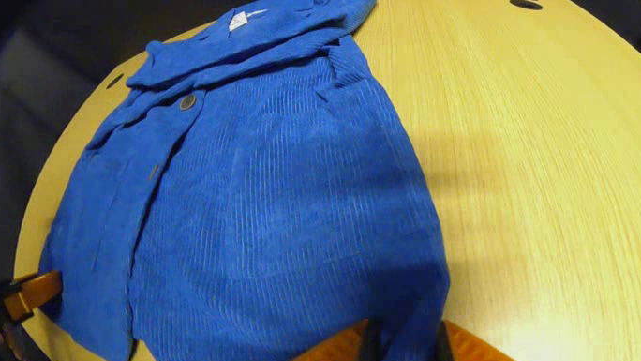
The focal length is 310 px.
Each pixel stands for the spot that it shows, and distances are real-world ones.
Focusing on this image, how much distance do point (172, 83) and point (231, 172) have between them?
21.3 cm

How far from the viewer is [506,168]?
0.166 meters

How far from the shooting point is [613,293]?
9.4cm

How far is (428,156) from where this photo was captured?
18.9 centimetres

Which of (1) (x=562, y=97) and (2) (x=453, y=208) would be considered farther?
(1) (x=562, y=97)

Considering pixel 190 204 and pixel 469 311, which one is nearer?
pixel 469 311

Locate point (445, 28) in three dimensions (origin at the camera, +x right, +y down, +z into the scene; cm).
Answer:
(13.5, -21.6, 29.9)

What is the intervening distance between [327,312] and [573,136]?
0.221 meters

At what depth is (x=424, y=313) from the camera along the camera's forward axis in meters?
0.122

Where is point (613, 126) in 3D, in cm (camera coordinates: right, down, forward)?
(23.7, -6.4, 15.7)

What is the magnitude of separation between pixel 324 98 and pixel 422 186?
121 mm

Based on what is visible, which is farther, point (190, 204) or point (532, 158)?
point (190, 204)

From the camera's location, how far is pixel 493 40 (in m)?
0.265

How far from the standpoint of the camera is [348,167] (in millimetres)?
187

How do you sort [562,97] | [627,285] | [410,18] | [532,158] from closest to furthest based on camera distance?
[627,285] → [532,158] → [562,97] → [410,18]

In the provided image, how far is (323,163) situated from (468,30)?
0.272 m

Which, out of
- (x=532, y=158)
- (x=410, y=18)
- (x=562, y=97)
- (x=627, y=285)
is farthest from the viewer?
(x=410, y=18)

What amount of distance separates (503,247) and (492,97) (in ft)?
0.478

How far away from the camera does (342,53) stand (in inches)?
10.41

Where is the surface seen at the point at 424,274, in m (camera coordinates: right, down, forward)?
(0.050, 0.053, 0.135)

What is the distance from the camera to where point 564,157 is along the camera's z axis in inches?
6.16

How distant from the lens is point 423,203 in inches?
6.18

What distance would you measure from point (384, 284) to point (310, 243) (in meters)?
0.049
